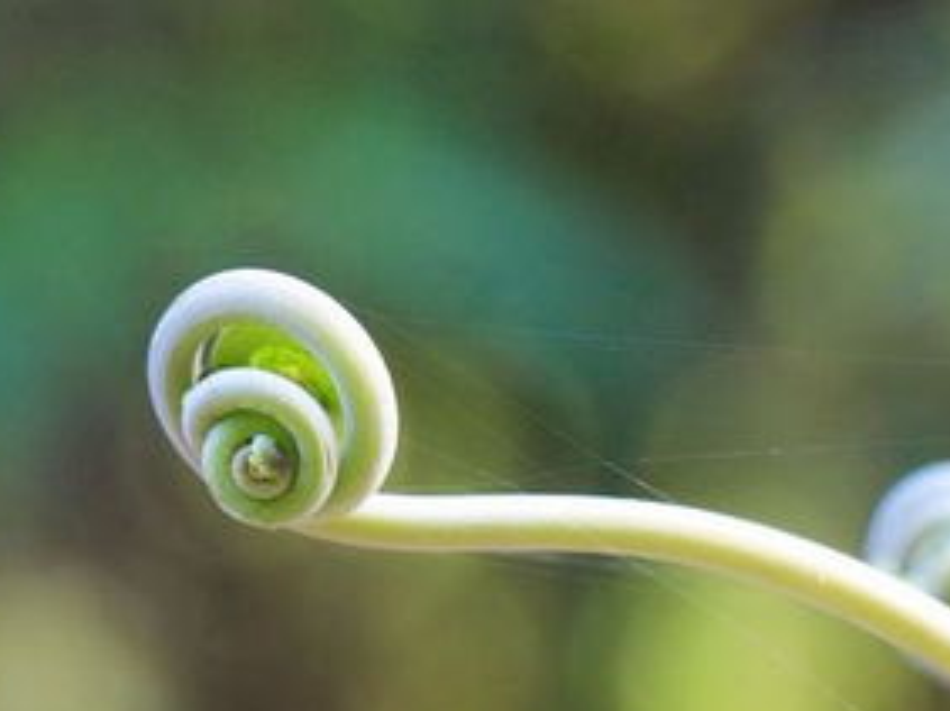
Question: The curved stem seen at (921, 638) is how far from the camera?
A) 0.229 metres B) 0.156 metres
Answer: B) 0.156 metres

Question: Say how far the spiral coil seen at (274, 399) is from the curved stem seen at (921, 638).
A) 0.067 metres B) 0.034 metres
Answer: B) 0.034 metres

Question: Which one is closer up, point (944, 510) or the spiral coil seen at (274, 399)?
A) the spiral coil seen at (274, 399) B) point (944, 510)
Answer: A) the spiral coil seen at (274, 399)

Question: Which lies at the greater depth: point (540, 523) or point (907, 540)?
A) point (540, 523) B) point (907, 540)
Answer: B) point (907, 540)

Question: How far do you reckon point (540, 523) is from point (321, 493)?
Answer: 0.013 metres.

